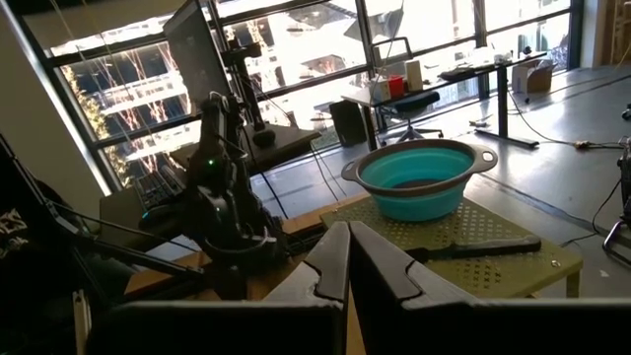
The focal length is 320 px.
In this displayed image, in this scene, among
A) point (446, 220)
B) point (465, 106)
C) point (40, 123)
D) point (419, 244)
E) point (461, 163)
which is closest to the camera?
point (419, 244)

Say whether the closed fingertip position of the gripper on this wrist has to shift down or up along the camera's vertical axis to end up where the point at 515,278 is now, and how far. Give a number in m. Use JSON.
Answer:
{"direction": "down", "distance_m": 0.098}

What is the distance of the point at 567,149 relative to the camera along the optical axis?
267.1 centimetres

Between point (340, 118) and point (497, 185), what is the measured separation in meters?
1.853

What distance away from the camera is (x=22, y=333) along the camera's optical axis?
2.265 ft

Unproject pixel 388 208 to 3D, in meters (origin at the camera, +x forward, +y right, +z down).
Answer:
(0.501, 0.106, 0.049)

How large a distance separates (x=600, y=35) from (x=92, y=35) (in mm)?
6070

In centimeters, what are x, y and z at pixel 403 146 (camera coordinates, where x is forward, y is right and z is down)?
(61.8, 15.9, -6.0)

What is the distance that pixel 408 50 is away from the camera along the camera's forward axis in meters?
3.700

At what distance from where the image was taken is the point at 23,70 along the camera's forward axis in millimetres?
2742

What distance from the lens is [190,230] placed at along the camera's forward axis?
0.471 m

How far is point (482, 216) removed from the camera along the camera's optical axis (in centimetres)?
47.6

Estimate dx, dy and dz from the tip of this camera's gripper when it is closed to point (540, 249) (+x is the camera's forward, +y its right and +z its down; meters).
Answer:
(0.283, 0.262, 0.072)

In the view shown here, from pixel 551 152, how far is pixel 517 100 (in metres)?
1.615

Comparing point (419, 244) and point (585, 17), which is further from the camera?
point (585, 17)

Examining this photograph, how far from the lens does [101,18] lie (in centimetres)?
300.7

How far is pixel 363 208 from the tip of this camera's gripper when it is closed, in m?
0.484

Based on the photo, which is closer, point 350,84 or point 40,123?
point 40,123

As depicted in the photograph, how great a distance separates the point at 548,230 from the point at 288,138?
5.534ft

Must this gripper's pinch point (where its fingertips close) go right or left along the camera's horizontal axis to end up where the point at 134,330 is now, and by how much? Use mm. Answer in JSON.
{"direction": "left", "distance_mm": 30}

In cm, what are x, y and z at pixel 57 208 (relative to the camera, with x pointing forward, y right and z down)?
(61.9, -52.1, 6.2)

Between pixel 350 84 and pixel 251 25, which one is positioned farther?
pixel 350 84

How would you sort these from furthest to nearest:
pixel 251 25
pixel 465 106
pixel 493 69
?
pixel 465 106 → pixel 251 25 → pixel 493 69

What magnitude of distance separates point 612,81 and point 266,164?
15.833 ft

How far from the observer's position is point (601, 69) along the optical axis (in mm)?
4420

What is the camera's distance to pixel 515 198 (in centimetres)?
225.1

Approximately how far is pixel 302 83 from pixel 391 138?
124.0cm
